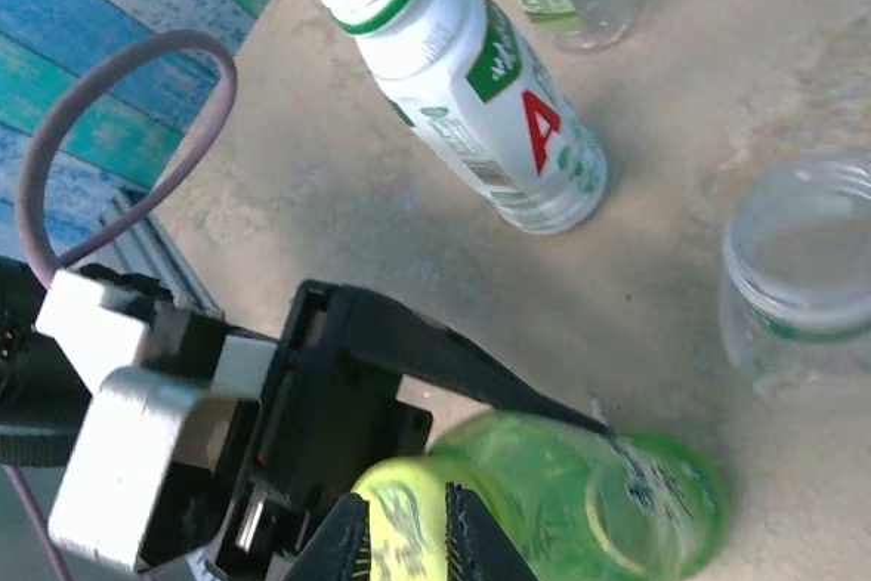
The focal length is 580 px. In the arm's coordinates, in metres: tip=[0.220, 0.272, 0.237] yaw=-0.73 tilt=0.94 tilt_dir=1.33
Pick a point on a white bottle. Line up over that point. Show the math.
White bottle: at (462, 76)
Spot straight below the gripper: (439, 519)
Gap right in the picture ~ -0.028 m, after correcting for the viewing angle (in raw pixels, the point is right of the landing spot)
Gap up in the picture ~ 0.163 m
Picture right, in the arm's axes = (cos(yaw), sin(yaw)) = (cos(-0.73), sin(-0.73)) = (0.745, -0.667)
Picture up, in the arm's axes = (-sin(yaw), cos(yaw)) = (0.667, 0.745)
Move = gap right * picture right + gap up * picture up = -0.028 * (0.745, -0.667) + 0.163 * (0.667, 0.745) = (0.088, 0.140) m
New position = tip + move = (0.220, 0.272) + (0.088, 0.140) = (0.308, 0.412) m
Distance to move = sqrt(0.088**2 + 0.140**2) = 0.165 m
Already lined up (within 0.02 m)? 0.165 >= 0.02, so no
